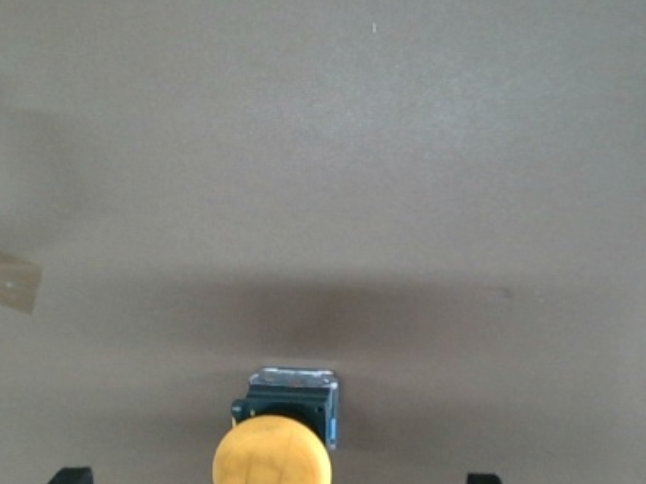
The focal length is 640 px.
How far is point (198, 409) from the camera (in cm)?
28.5
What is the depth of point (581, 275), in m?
0.27
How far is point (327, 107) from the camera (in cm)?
26.7
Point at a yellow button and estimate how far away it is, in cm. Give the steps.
Position in the image: (270, 471)
Edge pixels: (213, 473), (331, 473)
Apparent size = 331 - 213 = 118 px
Physical size: about 3.9 cm
Distance from the camera = focal length * physical size / apparent size = 640 * 3.9 / 118 = 21.2 cm
